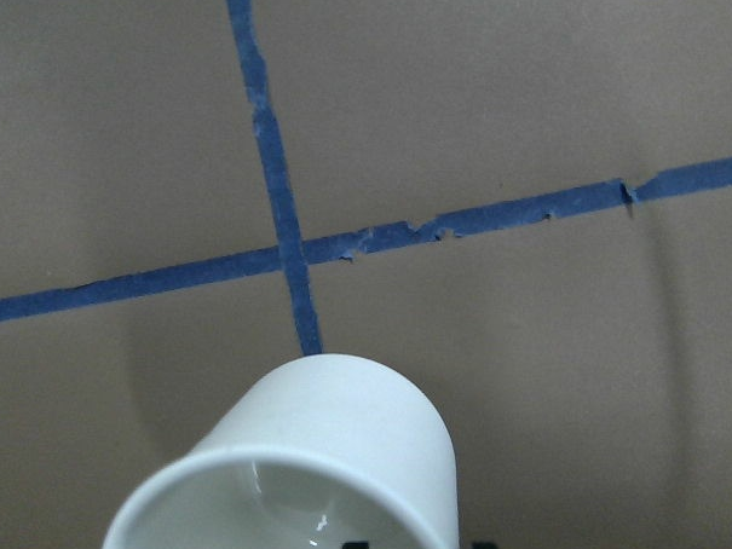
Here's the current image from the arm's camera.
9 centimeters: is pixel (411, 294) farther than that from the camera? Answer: Yes
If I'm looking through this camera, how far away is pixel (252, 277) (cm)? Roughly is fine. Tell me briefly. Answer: The camera is 23 centimeters from pixel (252, 277).
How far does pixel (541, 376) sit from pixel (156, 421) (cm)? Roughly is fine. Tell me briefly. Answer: It's about 16 centimeters.
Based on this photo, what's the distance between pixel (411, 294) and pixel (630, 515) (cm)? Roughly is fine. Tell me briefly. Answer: It comes to 12 centimeters.
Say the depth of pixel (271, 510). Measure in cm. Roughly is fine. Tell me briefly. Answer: Pixel (271, 510) sits about 20 centimeters away.
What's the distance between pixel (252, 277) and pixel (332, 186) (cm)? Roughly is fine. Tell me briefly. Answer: The distance is about 5 centimeters.
